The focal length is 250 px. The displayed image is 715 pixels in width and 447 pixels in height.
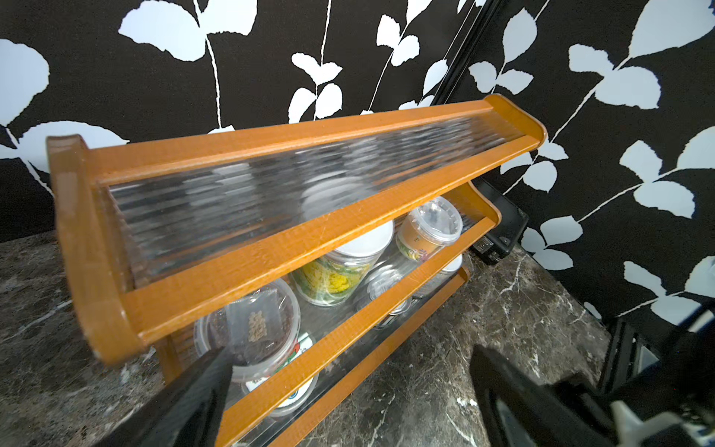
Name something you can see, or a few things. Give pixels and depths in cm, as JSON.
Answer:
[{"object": "end cup", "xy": [251, 329], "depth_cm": 17.8}]

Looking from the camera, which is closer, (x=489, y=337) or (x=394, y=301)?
(x=394, y=301)

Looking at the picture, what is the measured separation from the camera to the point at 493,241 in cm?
57.7

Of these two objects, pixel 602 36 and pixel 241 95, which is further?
pixel 602 36

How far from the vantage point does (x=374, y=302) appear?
0.282 metres

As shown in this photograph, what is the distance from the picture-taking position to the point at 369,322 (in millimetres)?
265

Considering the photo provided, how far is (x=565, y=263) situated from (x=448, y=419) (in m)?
0.573

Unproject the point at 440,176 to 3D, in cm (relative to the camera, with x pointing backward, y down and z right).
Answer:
(-22.2, -3.4, 7.9)

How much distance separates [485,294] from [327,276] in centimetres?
47.3

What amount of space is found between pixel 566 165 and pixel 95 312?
85.3 cm

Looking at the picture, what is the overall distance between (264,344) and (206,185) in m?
0.106

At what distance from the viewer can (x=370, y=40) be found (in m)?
0.514

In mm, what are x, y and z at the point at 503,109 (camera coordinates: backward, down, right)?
(-385, -155, 234)

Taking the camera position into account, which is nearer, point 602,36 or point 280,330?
point 280,330

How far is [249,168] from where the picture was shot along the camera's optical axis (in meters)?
0.165

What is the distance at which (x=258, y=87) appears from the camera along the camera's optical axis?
44.5cm

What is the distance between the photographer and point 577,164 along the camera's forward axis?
62.0cm

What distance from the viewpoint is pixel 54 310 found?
0.314m
